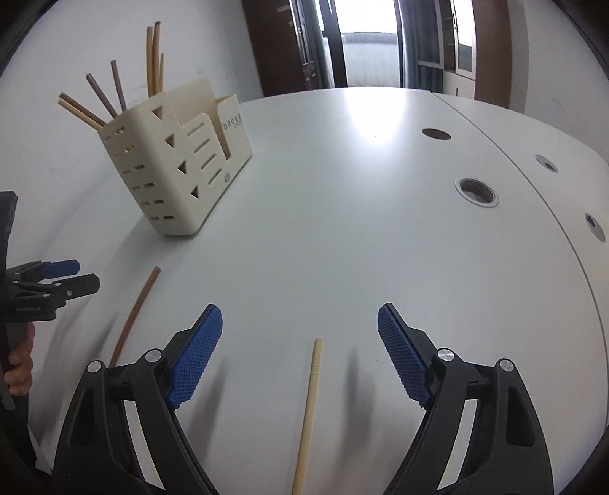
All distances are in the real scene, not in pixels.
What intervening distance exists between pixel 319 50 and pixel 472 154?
9.564ft

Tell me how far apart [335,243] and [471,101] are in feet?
2.735

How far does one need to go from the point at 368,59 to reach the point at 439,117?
114.19 inches

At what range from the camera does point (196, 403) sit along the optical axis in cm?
12.1

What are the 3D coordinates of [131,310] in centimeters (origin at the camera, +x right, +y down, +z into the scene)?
(-17.7, 6.1, 18.4)

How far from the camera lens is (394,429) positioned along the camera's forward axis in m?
0.097

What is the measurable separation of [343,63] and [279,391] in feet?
11.033

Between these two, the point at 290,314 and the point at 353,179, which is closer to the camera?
the point at 290,314

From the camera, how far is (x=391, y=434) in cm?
9.6

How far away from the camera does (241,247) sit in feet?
0.710

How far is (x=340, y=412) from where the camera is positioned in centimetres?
11.1

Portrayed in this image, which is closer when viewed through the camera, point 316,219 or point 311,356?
point 311,356

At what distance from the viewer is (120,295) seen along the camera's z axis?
0.657ft

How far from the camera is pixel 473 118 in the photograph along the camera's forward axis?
0.404 m

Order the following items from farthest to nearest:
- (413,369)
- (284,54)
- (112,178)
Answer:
1. (284,54)
2. (112,178)
3. (413,369)

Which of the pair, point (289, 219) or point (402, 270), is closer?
point (402, 270)

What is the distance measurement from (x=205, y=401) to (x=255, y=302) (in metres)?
0.085

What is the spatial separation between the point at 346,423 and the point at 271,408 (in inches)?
1.81

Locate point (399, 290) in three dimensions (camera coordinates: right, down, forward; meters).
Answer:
(0.069, 0.029, 0.159)

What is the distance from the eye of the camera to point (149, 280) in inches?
7.98

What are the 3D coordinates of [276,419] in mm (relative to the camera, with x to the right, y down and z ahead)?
(-17, 101, 113)

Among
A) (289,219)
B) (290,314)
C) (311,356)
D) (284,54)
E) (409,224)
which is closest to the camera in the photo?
(311,356)

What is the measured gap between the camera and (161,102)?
6.23 inches
